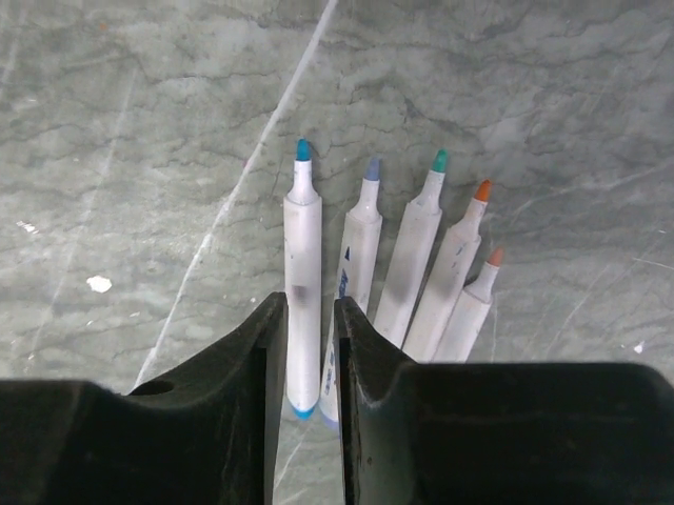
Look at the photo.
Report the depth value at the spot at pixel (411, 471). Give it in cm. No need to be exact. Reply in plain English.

In this image, the depth of the spot at pixel (411, 471) is roughly 3 cm.

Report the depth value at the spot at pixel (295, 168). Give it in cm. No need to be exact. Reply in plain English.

In this image, the depth of the spot at pixel (295, 168) is roughly 15 cm.

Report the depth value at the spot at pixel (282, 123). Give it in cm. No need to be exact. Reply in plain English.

In this image, the depth of the spot at pixel (282, 123) is roughly 15 cm.

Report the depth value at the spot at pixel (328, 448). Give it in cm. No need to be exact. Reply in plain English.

In this image, the depth of the spot at pixel (328, 448) is roughly 21 cm.

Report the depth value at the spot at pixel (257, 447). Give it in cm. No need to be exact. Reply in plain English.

In this image, the depth of the spot at pixel (257, 447) is roughly 8 cm.

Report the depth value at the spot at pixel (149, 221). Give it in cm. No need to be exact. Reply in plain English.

In this image, the depth of the spot at pixel (149, 221) is roughly 16 cm.

